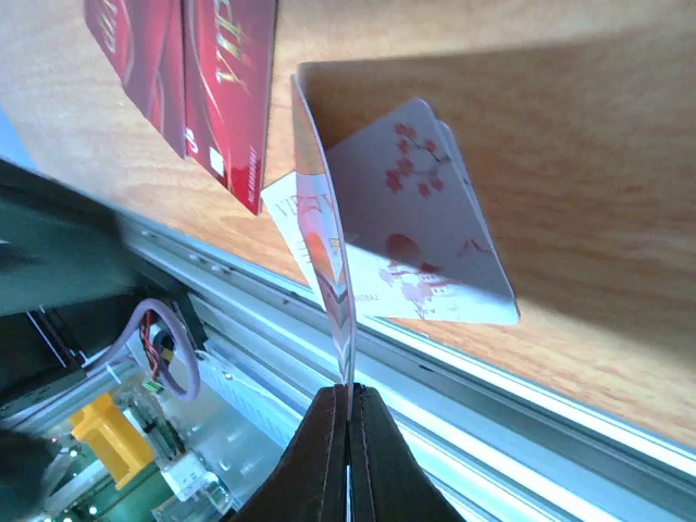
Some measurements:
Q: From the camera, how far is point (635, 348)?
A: 8.9 cm.
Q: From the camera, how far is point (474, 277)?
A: 10.9 cm.
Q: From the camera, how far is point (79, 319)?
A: 31.8 cm.
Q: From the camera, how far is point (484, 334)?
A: 11.7 cm.
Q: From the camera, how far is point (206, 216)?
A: 21.2 cm.
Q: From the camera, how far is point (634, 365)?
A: 9.1 cm.
